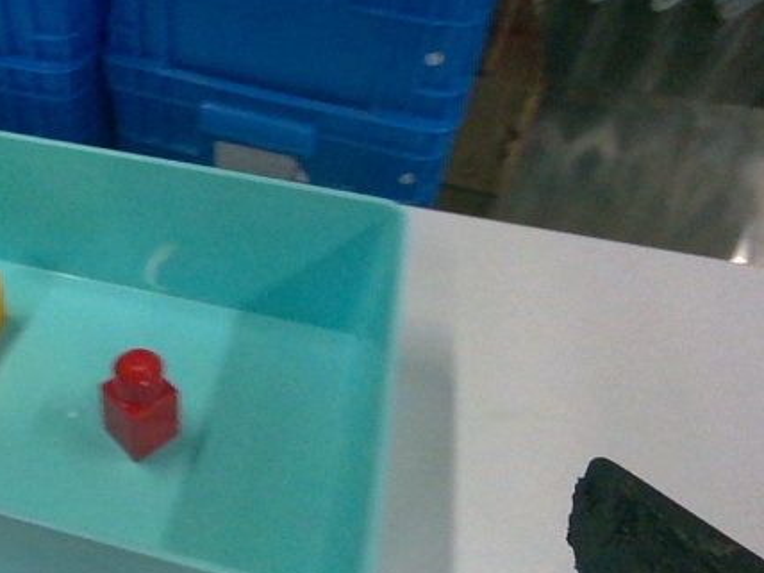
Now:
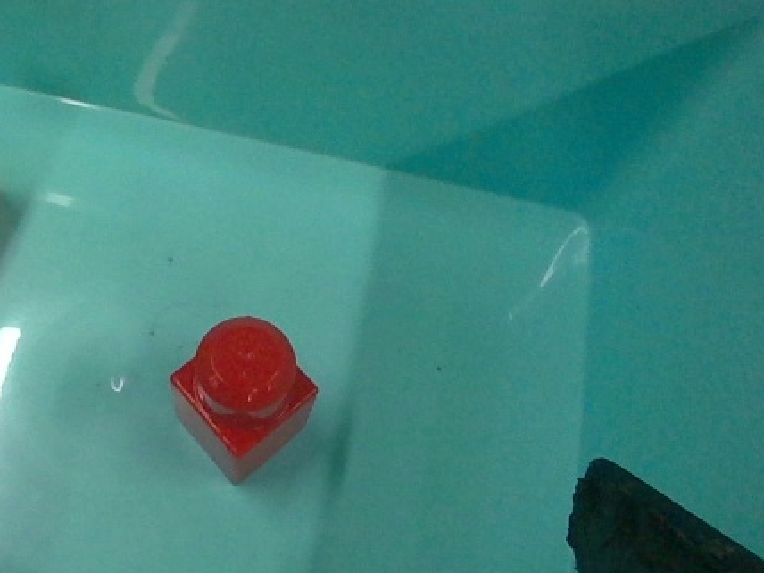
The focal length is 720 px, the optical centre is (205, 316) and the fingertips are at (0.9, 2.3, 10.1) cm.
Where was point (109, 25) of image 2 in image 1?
[81, 228]
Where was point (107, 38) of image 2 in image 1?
[80, 236]
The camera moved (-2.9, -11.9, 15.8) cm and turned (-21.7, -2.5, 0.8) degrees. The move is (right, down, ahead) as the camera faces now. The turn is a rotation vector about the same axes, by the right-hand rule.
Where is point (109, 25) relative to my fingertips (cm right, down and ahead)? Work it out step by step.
Same point in image 1: (81, 228)
Lens distortion: small
Without the rotation = (81, 228) rotated by (21.7, 2.5, -0.8) degrees = (96, -74)
Disparity in y = -74 − 25 = -99 px
Pixels from centre = -74 − 316 = -390 px
Depth = (focal length × move down − pixels from centre × move ahead) / disparity = (720 × (-11.9) − (-390) × 15.8) / (-99) = (-8568 − (-6162)) / (-99) = -2406 / (-99) = 24.3 cm
Right of the camera = (x − centre x) × depth / focal length = (109 − 205) × 24.3 / 720 = -3.2 cm
Down from the camera = (y − centre y) × depth / focal length = (25 − 316) × 24.3 / 720 = -9.8 cm
Offset = (right, down, depth) − fingertips = (-3.2, -9.8, 24.3) − (0.9, 2.3, 10.1) = (-4.1, -12.1, 14.2) cm
Would closing now pinch that exact spot? no
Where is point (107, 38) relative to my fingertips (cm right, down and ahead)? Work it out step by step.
Same point in image 1: (80, 236)
Lens distortion: small
Without the rotation = (80, 236) rotated by (21.7, 2.5, -0.8) degrees = (96, -64)
Disparity in y = -64 − 38 = -102 px
Pixels from centre = -64 − 316 = -380 px
Depth = (focal length × move down − pixels from centre × move ahead) / disparity = (720 × (-11.9) − (-380) × 15.8) / (-102) = (-8568 − (-6004)) / (-102) = -2564 / (-102) = 25.1 cm
Right of the camera = (x − centre x) × depth / focal length = (107 − 205) × 25.1 / 720 = -3.4 cm
Down from the camera = (y − centre y) × depth / focal length = (38 − 316) × 25.1 / 720 = -9.7 cm
Offset = (right, down, depth) − fingertips = (-3.4, -9.7, 25.1) − (0.9, 2.3, 10.1) = (-4.3, -12.0, 15.0) cm
Would closing now pinch that exact spot? no
